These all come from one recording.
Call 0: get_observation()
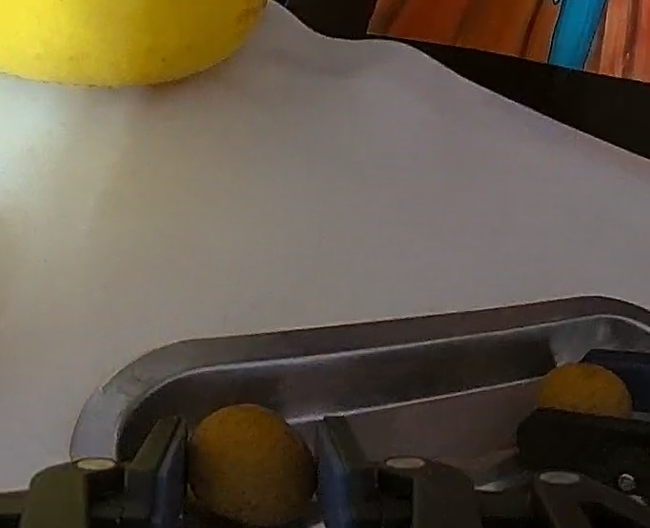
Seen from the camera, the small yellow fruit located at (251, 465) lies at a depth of 14.5 cm.
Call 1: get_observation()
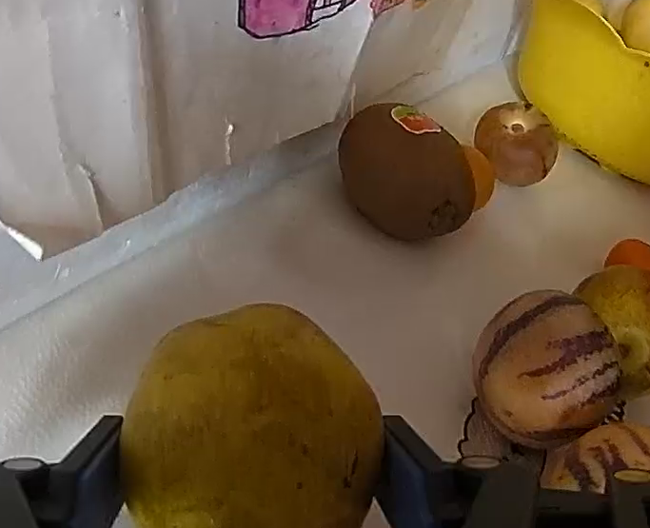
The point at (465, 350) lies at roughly 25.6 cm from the camera.
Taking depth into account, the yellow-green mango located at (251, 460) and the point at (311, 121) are 16.9 cm apart.
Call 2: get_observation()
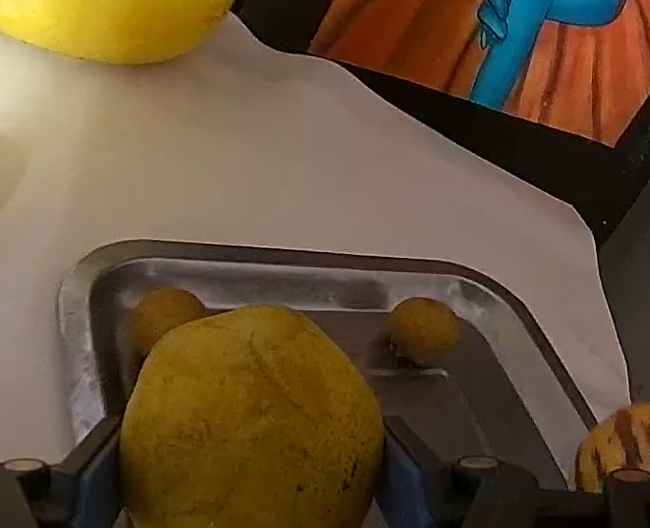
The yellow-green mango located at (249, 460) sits 11.7 cm from the camera.
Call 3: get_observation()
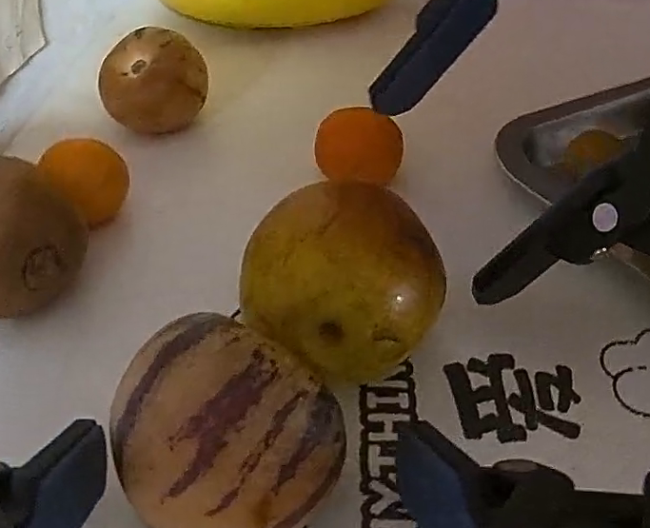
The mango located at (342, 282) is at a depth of 15.5 cm.
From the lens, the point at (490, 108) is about 32.3 cm away.
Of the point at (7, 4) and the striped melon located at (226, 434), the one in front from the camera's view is the striped melon located at (226, 434).
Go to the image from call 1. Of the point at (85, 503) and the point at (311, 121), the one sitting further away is the point at (311, 121).
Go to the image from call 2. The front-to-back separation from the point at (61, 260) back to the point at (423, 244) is 12.5 cm.
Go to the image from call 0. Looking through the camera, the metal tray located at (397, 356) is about 19.9 cm away.
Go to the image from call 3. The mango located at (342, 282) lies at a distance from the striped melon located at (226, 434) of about 4.6 cm.
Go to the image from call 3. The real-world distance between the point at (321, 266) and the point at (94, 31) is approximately 31.0 cm.
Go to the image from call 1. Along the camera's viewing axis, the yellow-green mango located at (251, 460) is 11.7 cm out.
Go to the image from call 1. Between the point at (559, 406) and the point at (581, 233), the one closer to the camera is the point at (559, 406).
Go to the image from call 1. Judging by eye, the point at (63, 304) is 19.3 cm from the camera.
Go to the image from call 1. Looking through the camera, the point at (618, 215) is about 42.5 cm away.
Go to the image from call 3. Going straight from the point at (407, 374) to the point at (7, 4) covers 24.2 cm.
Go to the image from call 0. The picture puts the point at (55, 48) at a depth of 26.1 cm.
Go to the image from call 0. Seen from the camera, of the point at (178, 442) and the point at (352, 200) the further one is the point at (352, 200).
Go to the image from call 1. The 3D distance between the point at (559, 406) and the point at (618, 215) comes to 26.4 cm.
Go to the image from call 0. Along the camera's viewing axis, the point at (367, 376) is 19.6 cm out.
